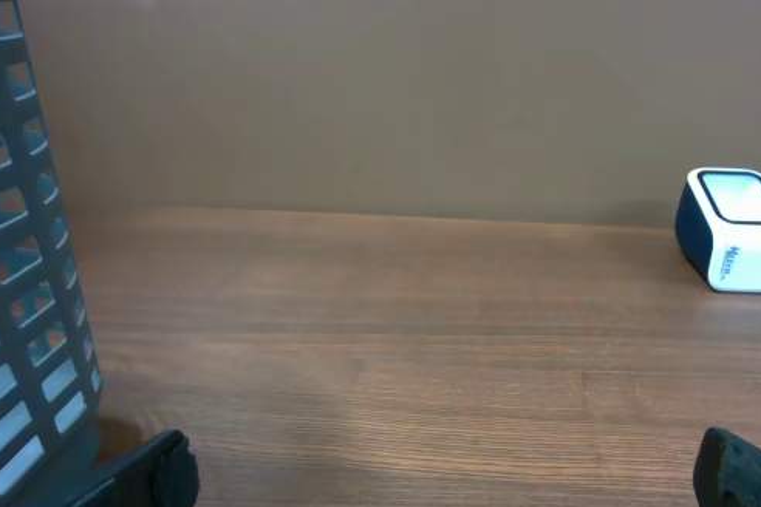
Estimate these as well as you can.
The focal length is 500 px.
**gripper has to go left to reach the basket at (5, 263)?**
Yes.

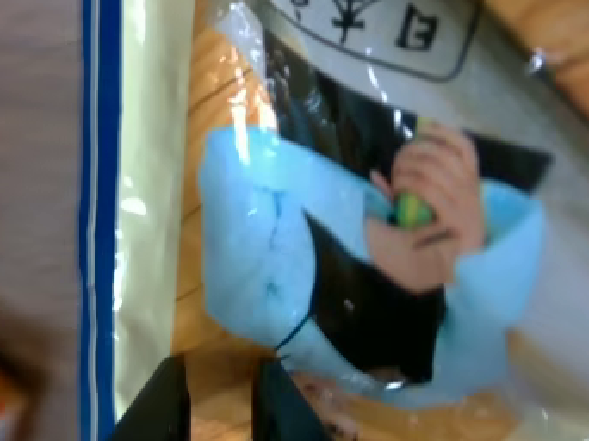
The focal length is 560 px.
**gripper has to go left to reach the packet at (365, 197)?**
No.

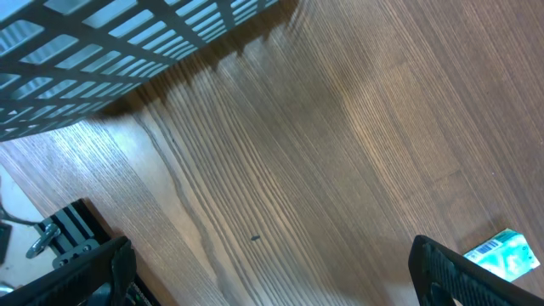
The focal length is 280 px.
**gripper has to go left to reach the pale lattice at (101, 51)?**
Yes.

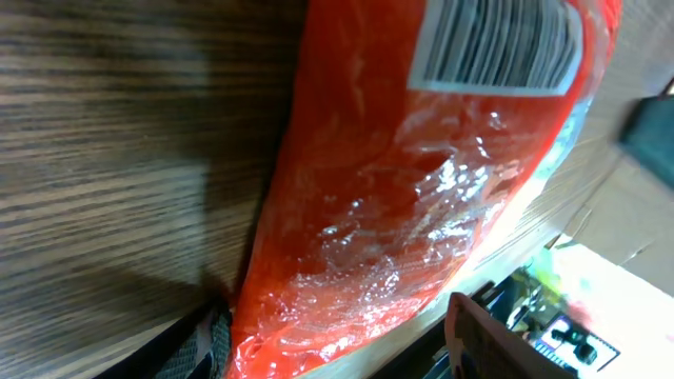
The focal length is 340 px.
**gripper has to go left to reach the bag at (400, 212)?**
No.

